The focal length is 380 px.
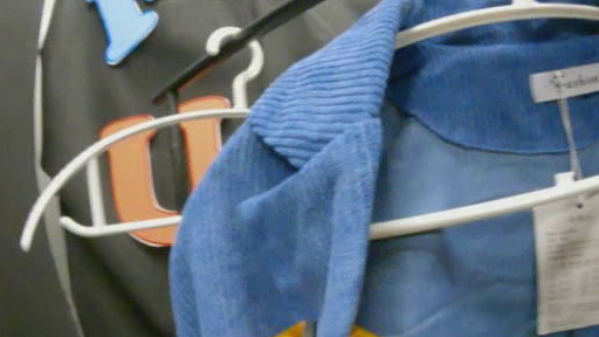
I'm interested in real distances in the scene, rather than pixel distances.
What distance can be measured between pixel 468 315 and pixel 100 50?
890 mm

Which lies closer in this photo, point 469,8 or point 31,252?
point 469,8

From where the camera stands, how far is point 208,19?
674 millimetres

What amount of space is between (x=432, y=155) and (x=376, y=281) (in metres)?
0.067

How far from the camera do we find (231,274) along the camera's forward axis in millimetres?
143

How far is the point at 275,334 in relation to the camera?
14.0 centimetres

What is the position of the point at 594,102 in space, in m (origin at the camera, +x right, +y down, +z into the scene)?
(0.141, -0.036, 0.136)

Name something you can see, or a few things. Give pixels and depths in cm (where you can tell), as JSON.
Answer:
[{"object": "blue corduroy jacket", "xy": [466, 246], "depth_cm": 15.1}, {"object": "empty white hanger", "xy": [104, 153]}]

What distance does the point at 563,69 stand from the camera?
0.138 m

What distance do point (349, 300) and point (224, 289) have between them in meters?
0.057

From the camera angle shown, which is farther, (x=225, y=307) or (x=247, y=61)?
(x=247, y=61)

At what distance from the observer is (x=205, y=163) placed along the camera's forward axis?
2.158 ft

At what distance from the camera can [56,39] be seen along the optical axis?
2.477ft

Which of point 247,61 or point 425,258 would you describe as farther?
point 247,61

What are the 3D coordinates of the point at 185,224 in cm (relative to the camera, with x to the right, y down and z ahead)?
(-4.9, 2.7, 15.5)

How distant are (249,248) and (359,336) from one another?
0.186ft

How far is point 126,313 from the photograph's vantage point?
697mm

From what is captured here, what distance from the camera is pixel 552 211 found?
0.461 feet
